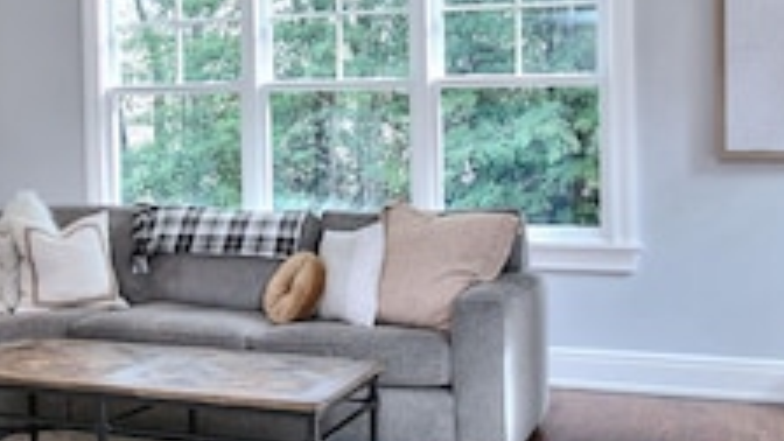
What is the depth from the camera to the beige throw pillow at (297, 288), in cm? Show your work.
Edge pixels: (296, 253), (296, 322)
Actual size parallel to the image plane ~ 25.0 cm
Size in pixels = 322 - 253 = 69 px
Focal length ~ 1250 px
Depth = focal length * actual size / size in pixels = 1250 * 25.0 / 69 = 452.9 cm
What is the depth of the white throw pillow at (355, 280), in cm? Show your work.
Edge pixels: (358, 227), (358, 326)
Actual size parallel to the image plane ~ 35.4 cm
Size in pixels = 326 - 227 = 99 px
Depth = focal length * actual size / size in pixels = 1250 * 35.4 / 99 = 447.0 cm
